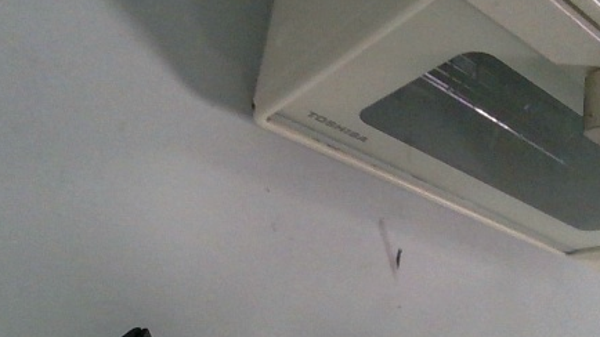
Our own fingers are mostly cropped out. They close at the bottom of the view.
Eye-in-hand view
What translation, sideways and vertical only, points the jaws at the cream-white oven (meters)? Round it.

0.07 to the right, 0.02 up

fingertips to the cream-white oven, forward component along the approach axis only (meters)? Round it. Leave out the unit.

0.14

